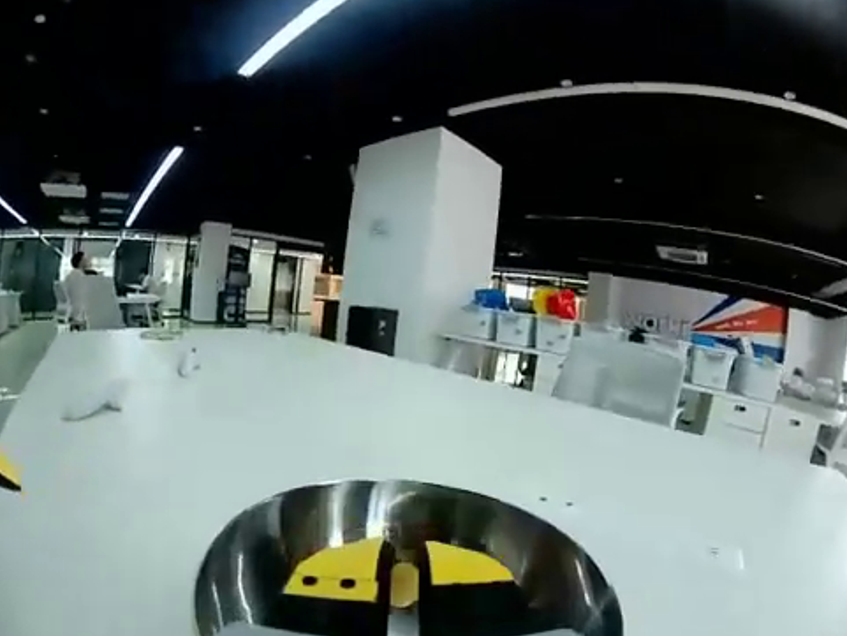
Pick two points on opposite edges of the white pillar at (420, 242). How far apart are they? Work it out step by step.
Real size ≈ 142.4 cm
Edge pixels: (347, 235), (494, 251)
Apparent size = √((494 - 347)² + (251 - 235)²) = 148 px
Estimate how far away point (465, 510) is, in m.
0.221
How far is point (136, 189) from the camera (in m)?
4.359
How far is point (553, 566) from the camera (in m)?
0.178
